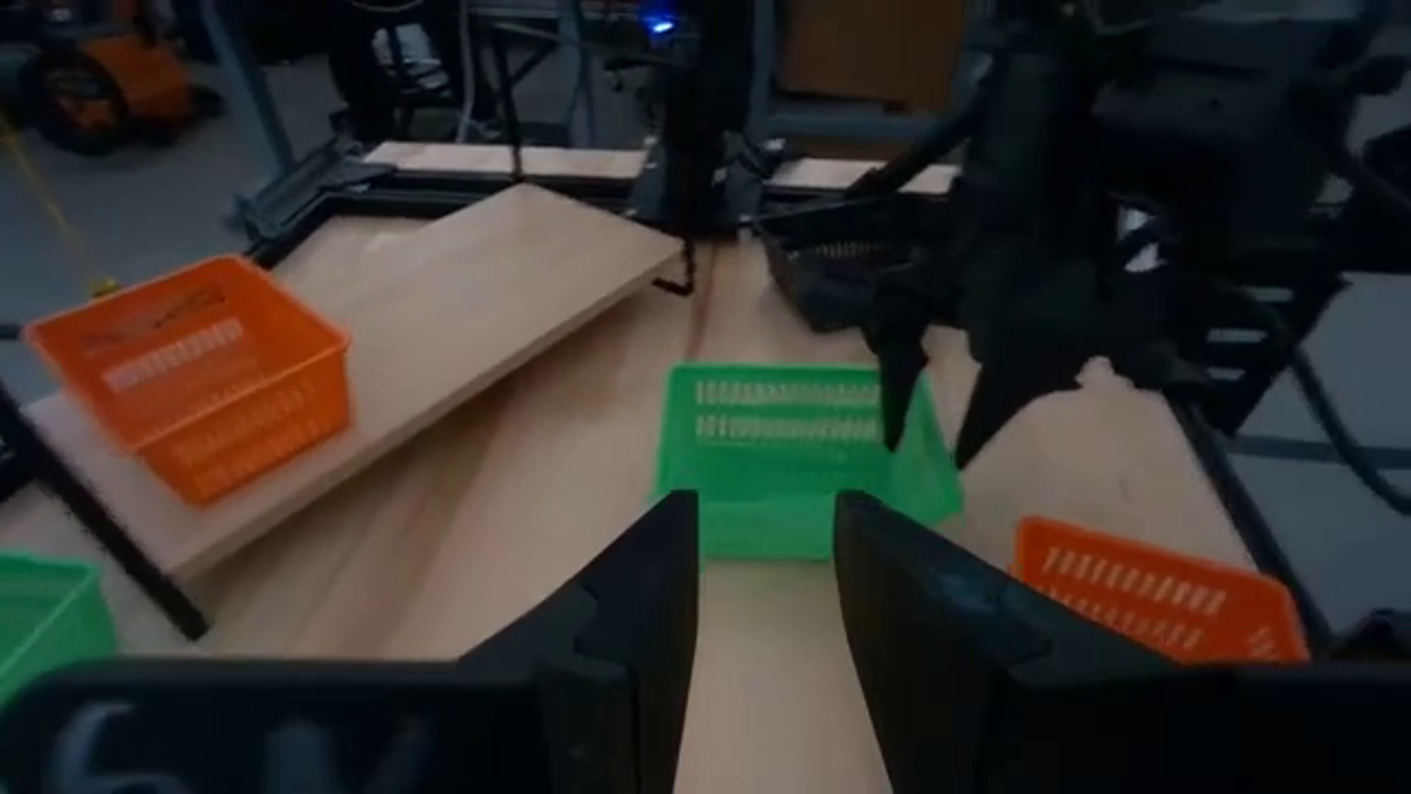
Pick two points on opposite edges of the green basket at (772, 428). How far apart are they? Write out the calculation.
Physical size ≈ 16.7 cm
Edge pixels: (660, 460), (953, 465)
Size in pixels = √((953 - 660)² + (465 - 460)²) = 293 px
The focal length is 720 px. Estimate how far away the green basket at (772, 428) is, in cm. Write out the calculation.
Depth = focal length · physical size / size in pixels = 720 · 16.7 / 293 = 41.0 cm
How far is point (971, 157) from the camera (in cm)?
31.8
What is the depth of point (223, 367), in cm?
45.6
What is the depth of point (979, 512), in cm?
41.9
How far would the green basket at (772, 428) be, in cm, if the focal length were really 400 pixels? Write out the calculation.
Depth = focal length · physical size / size in pixels = 400 · 16.7 / 293 = 22.8 cm
